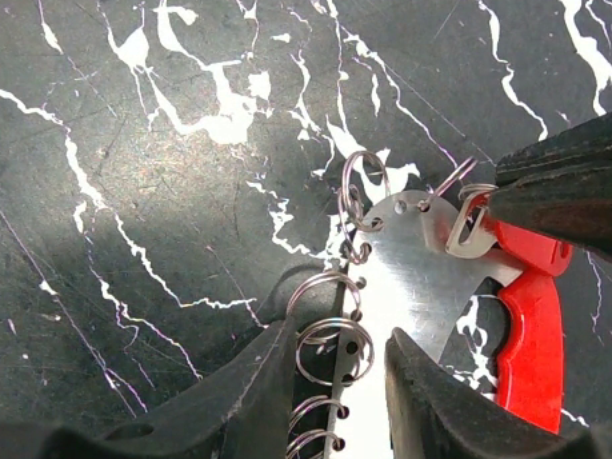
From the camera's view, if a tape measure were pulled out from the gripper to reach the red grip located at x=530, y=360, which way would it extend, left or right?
right
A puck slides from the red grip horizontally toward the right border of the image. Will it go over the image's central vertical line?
no
